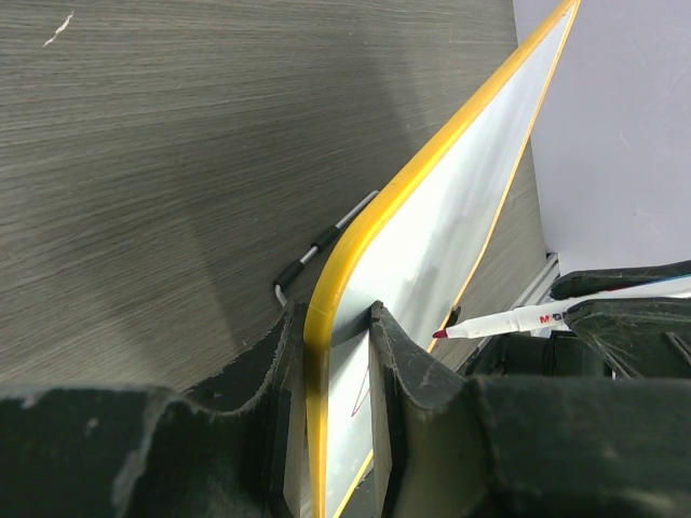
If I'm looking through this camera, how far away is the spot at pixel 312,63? 13 inches
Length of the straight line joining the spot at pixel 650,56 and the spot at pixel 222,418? 31 inches
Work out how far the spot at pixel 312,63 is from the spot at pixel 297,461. 12 inches
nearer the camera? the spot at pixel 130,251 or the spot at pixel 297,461 The spot at pixel 297,461
